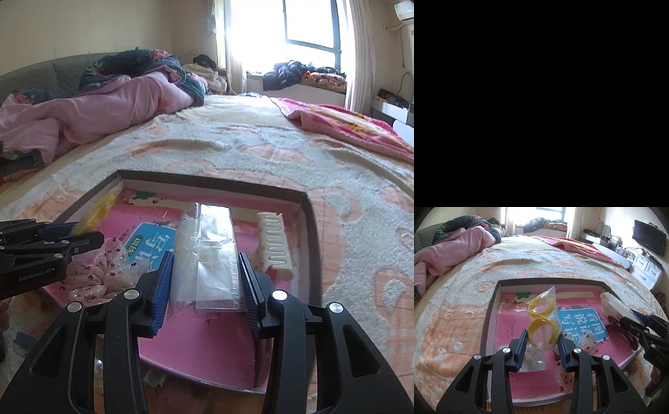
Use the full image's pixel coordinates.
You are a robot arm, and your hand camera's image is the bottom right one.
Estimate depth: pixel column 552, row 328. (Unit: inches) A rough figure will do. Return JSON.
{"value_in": 4}
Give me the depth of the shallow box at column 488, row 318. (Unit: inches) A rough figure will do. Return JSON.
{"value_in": 5}
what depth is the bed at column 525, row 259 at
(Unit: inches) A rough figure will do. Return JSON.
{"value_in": 15}
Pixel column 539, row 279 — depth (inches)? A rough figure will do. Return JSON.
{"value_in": 9}
